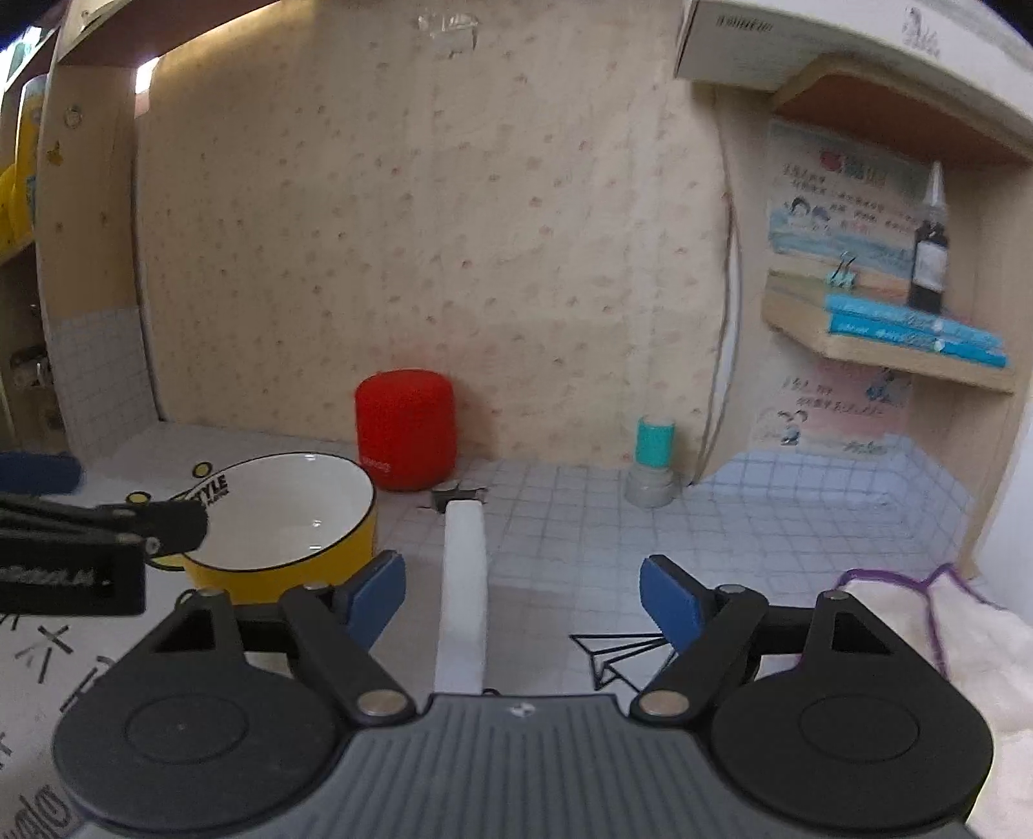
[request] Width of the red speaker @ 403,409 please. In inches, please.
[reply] Around 3.0 in
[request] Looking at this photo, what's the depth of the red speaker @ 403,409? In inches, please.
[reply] Around 13.4 in
